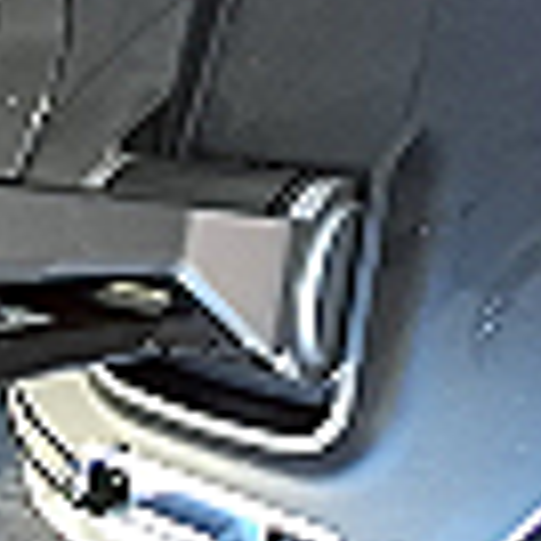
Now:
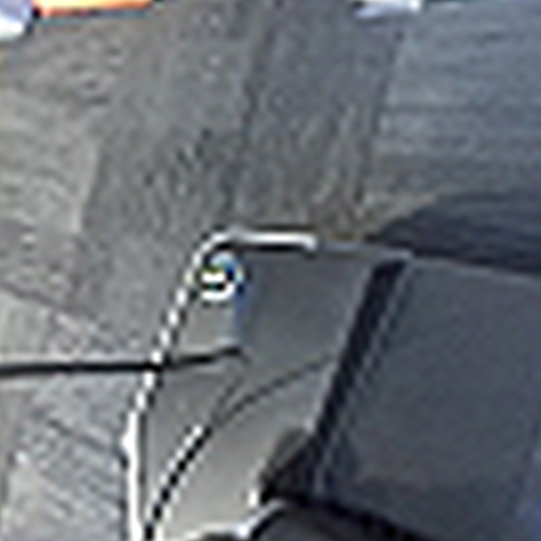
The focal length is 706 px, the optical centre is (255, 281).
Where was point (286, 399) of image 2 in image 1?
[136, 58]
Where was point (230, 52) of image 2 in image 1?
out of view
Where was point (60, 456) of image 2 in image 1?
out of view
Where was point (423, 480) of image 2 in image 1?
[307, 109]
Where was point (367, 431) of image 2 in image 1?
[237, 75]
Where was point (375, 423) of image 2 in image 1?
[245, 63]
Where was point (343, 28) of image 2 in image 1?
out of view
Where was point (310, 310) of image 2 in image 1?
out of view
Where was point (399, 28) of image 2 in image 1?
out of view
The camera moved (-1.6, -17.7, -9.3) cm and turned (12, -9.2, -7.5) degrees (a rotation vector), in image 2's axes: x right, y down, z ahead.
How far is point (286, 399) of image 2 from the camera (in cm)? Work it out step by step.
Same point in image 1: (136, 58)
Lens distortion: small
With the camera's turn undone = (136, 58) rotated by (-12, 9.2, 7.5) degrees = (272, 209)
Disparity in y = 209 - 399 = -190 px
Pixels from centre = 209 - 281 = -72 px
Depth = (focal length * move down - pixels from centre * move ahead) / disparity = (706 * (-17.7) - (-72) * (-9.3)) / (-190) = (-12496.2 - 669.6) / (-190) = -13165.8 / (-190) = 69.3 cm
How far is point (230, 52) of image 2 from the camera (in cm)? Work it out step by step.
Same point in image 1: out of view, so can't triangulate
Depth ~ 122.0 cm
